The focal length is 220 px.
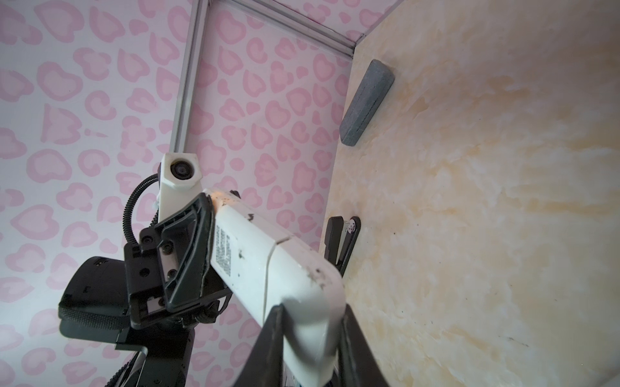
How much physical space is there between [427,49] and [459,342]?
0.391m

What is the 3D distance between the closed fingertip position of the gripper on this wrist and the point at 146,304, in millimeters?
146

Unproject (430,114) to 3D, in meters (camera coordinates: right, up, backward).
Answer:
(0.184, 0.112, -0.325)

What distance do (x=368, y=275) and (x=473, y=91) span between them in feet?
1.000

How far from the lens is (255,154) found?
606 millimetres

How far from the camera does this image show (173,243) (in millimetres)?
175

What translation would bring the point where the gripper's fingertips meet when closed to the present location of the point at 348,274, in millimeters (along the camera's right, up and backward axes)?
(87, -108, -361)

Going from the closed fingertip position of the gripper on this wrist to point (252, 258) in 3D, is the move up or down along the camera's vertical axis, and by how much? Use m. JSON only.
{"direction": "up", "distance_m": 0.020}

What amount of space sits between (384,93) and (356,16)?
259 millimetres

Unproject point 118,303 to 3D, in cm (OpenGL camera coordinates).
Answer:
(-18.3, -9.9, -20.8)

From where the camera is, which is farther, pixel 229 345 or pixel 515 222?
pixel 229 345

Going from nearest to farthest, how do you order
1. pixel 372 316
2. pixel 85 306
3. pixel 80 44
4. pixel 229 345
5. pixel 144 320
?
pixel 144 320 < pixel 85 306 < pixel 372 316 < pixel 80 44 < pixel 229 345

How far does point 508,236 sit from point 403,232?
0.434 feet

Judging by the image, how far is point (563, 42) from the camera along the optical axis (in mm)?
200

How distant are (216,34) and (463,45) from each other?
540 millimetres

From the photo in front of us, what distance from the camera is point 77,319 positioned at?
202mm

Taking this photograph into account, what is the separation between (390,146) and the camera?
0.395 meters

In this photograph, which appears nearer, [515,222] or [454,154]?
[515,222]

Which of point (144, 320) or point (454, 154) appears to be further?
point (454, 154)

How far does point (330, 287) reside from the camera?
0.084 m

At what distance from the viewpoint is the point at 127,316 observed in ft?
0.705

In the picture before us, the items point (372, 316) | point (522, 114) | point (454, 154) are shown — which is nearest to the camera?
point (522, 114)

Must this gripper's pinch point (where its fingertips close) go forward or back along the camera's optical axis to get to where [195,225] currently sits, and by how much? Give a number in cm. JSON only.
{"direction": "forward", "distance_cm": 5.3}

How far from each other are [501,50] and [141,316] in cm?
43.1

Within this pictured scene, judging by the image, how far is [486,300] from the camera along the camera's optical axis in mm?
225

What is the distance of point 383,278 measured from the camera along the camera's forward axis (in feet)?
1.188

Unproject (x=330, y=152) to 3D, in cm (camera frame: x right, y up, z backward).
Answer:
(7.0, 12.2, -68.0)
